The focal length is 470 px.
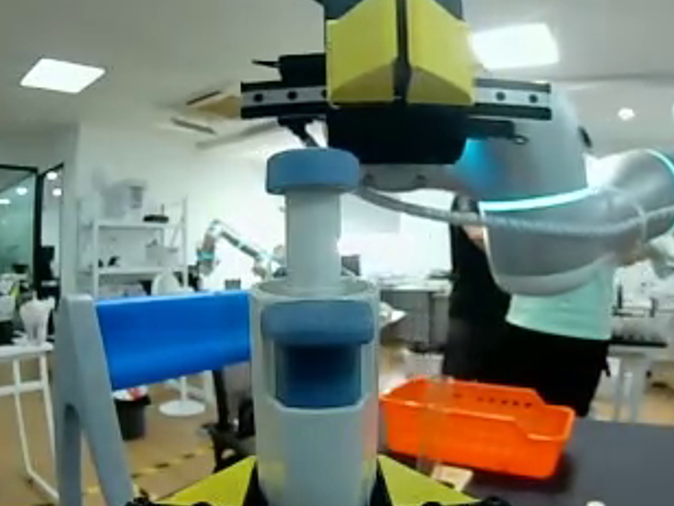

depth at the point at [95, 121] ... 4.44 m
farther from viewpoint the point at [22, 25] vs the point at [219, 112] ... The point at [219, 112]
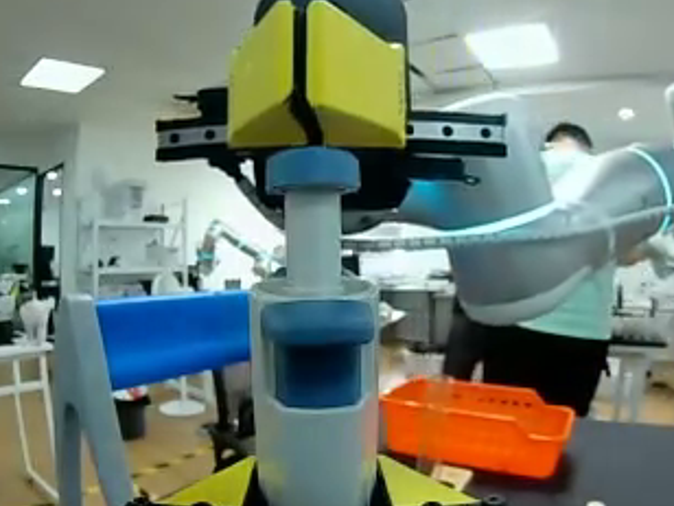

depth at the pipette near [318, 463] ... 0.08 m
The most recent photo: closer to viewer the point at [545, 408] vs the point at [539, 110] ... The point at [545, 408]
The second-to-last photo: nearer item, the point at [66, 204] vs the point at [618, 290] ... The point at [618, 290]
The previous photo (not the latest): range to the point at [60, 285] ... 4.92 m
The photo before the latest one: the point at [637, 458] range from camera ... 0.57 m
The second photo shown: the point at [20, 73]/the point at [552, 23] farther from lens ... The point at [20, 73]
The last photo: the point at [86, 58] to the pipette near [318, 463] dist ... 3.82 m
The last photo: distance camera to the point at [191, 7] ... 2.53 m
